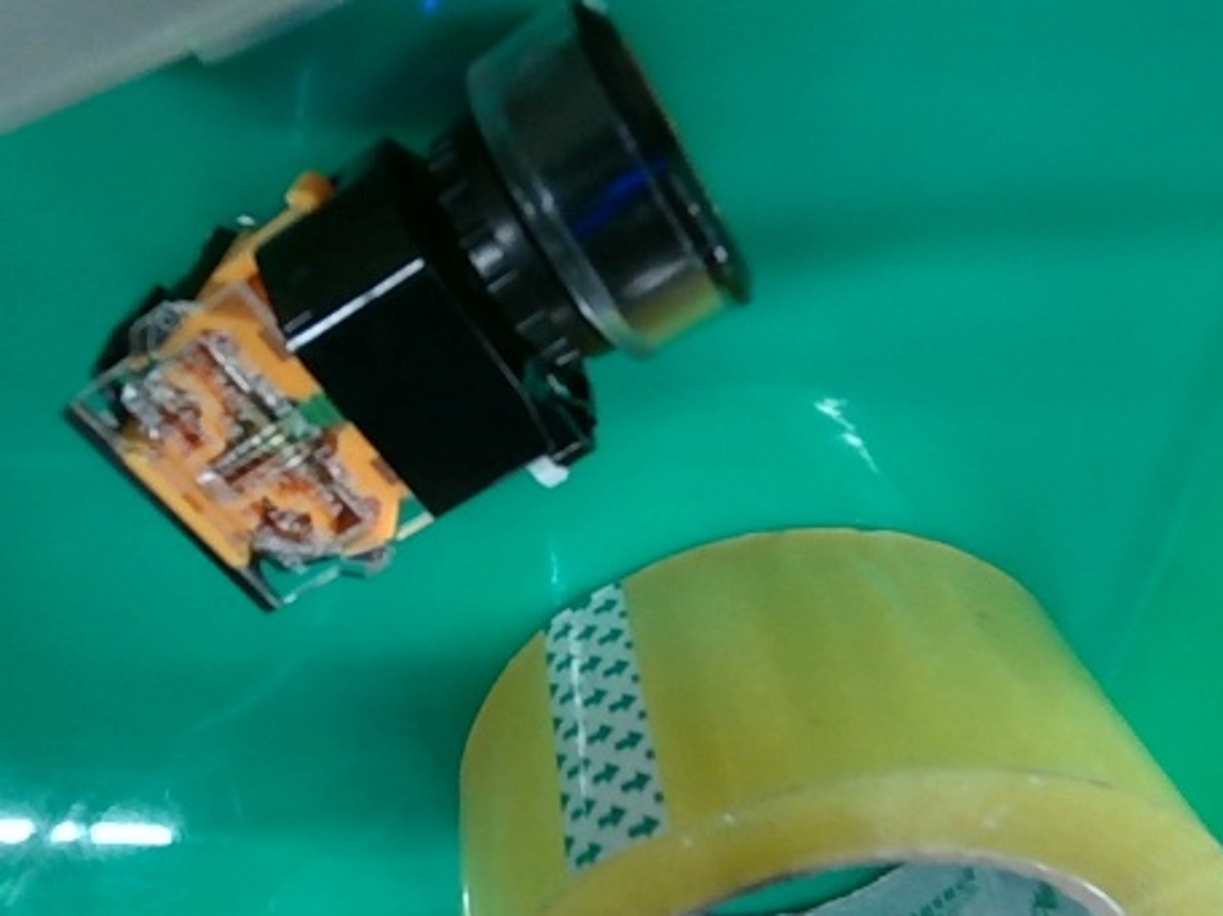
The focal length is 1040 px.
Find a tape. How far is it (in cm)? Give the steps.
Position in the image: (838, 729)
Edges: (465, 900), (1176, 791)
Apparent size = sqrt((1176 - 465)^2 + (900 - 791)^2) = 719 px
Real size ≈ 9.3 cm
Depth = focal length * real size / apparent size = 1040 * 9.3 / 719 = 13.5 cm
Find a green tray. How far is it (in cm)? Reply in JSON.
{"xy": [1034, 156], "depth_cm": 12.1}
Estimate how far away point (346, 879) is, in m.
0.191
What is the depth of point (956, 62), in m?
0.115
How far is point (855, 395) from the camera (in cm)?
13.9
